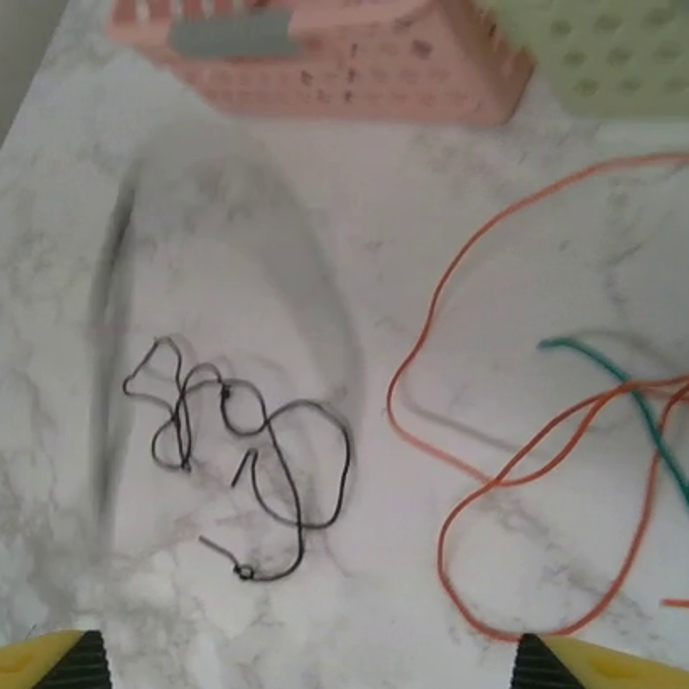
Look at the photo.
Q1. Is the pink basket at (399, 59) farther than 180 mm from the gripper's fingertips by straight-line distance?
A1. yes

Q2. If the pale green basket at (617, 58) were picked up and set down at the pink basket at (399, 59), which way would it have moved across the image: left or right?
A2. left

